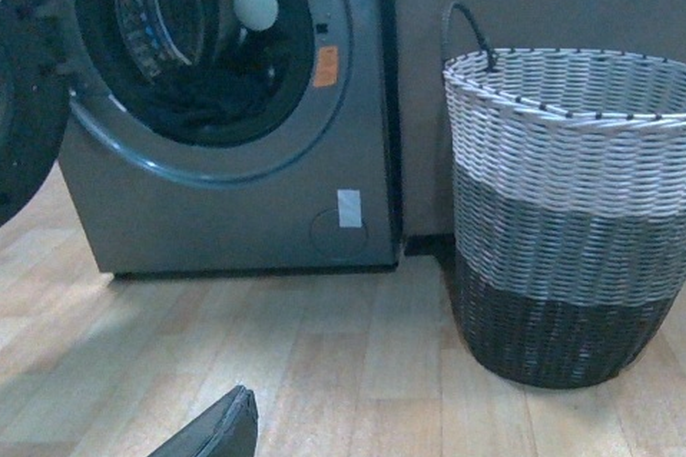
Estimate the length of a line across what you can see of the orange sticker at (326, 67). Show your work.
True span ≈ 6.1 cm
Edge pixels: (326, 46), (326, 86)
Apparent span = 86 − 46 = 40 px
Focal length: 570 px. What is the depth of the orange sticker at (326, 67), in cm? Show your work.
Depth = focal length × true span / apparent span = 570 × 6.1 / 40 = 86.9 cm
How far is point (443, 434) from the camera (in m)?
0.765
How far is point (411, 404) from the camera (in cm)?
81.5
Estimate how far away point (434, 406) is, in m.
0.812
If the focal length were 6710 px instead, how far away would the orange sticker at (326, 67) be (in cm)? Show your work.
Depth = focal length × true span / apparent span = 6710 × 6.1 / 40 = 1023.3 cm
